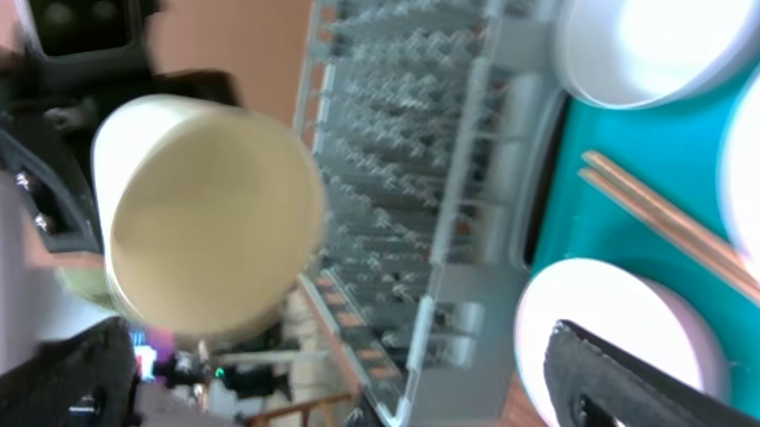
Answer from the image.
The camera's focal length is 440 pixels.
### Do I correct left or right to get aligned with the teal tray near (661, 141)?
Right.

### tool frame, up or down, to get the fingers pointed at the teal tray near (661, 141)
Down.

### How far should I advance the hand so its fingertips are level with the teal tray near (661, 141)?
Around 202 mm.

